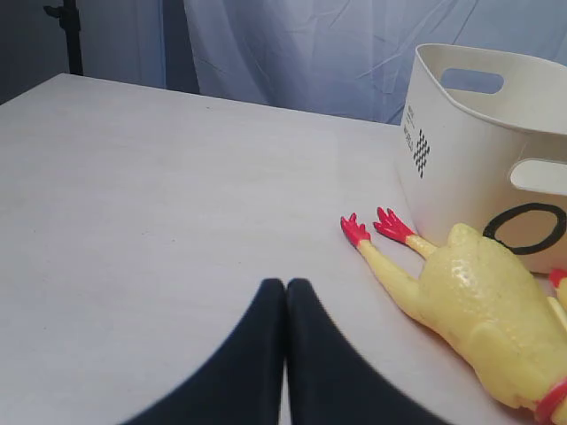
depth of the spot at [541, 182]
(A) 556 mm
(B) 367 mm
Answer: (B) 367 mm
Compute the depth of the spot at [529, 348] in camera coordinates.
(A) 73 mm
(B) 138 mm
(C) 502 mm
(D) 263 mm
Answer: (D) 263 mm
I want to know how far the spot at [153, 316] is from the camera.
(A) 2445 mm
(B) 331 mm
(C) 645 mm
(D) 1256 mm
Answer: (B) 331 mm
Depth to the spot at [117, 186], please.
(A) 660 mm
(B) 470 mm
(C) 927 mm
(D) 1302 mm
Answer: (B) 470 mm
Is the spot at [547, 50] nearer the camera than the spot at [55, 34], or is it the reverse?
(A) the spot at [547, 50]
(B) the spot at [55, 34]
Answer: (A) the spot at [547, 50]
What's the distance from my viewpoint to the spot at [81, 173]?
(A) 483 mm
(B) 325 mm
Answer: (A) 483 mm
Say how far the spot at [55, 34] is from the spot at [541, 182].
(A) 548 mm
(B) 1127 mm
Answer: (B) 1127 mm
